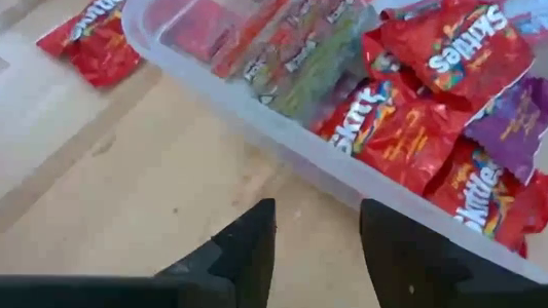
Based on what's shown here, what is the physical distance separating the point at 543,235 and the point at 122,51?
0.275 metres

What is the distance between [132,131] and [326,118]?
0.376 feet

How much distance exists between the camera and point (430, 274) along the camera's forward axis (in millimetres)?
62

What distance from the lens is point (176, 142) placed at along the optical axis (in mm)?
197

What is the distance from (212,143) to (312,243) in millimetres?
81

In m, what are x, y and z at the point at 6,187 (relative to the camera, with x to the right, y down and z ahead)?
(-0.146, 0.018, 0.182)

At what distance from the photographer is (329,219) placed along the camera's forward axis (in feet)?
0.587

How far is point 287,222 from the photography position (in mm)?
177

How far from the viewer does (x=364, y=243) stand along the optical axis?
3.86 inches

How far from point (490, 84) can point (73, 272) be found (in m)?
0.232

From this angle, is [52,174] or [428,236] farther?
[52,174]

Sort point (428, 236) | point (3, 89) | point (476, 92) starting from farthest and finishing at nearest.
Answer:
point (3, 89), point (476, 92), point (428, 236)

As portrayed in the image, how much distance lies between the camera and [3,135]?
0.643ft

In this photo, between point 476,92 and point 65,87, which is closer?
point 476,92

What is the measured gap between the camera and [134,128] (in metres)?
0.200

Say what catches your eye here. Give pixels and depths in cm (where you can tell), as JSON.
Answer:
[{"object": "tub", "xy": [255, 104]}, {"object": "packets", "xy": [461, 49], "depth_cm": 17.5}]

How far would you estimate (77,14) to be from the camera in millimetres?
239

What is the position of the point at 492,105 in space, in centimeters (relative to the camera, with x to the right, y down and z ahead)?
(12.1, -2.7, 18.0)
